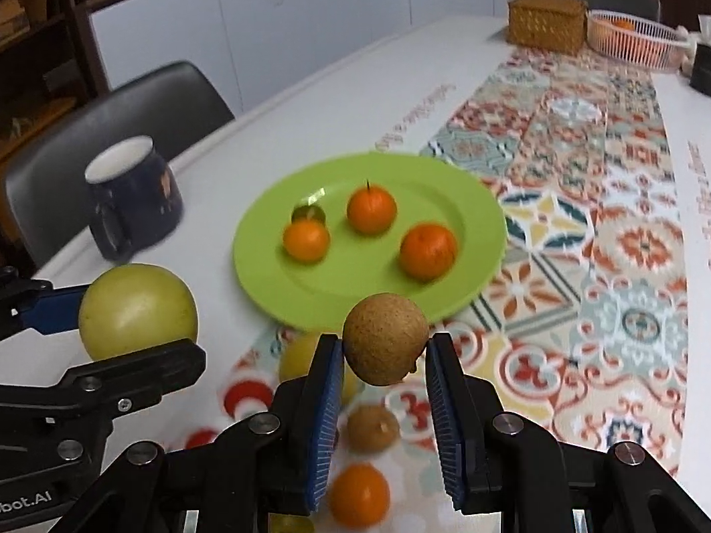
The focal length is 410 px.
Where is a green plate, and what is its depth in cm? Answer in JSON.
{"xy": [305, 298], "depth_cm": 28.7}
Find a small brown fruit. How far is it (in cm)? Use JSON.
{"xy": [383, 334], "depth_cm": 11.3}
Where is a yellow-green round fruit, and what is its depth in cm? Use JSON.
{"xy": [138, 307], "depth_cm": 12.8}
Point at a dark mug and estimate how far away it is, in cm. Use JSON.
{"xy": [138, 204], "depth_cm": 33.3}
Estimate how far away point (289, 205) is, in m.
0.37
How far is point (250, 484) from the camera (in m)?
0.06
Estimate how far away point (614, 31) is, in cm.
70.4
